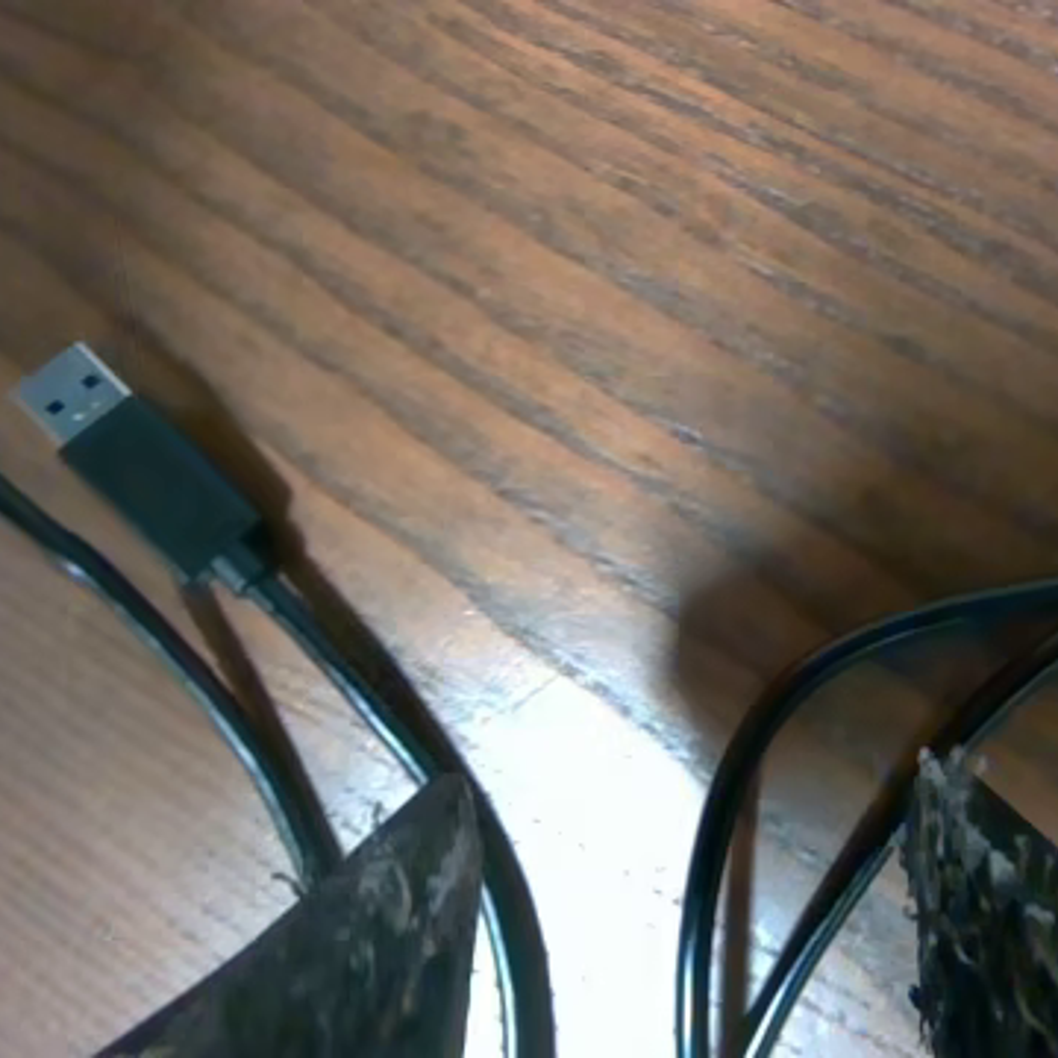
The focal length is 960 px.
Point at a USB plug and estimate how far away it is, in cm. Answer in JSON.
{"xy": [133, 456], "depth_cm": 13.5}
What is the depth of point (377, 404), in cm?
13.7
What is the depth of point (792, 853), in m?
0.124
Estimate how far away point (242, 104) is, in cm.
14.1
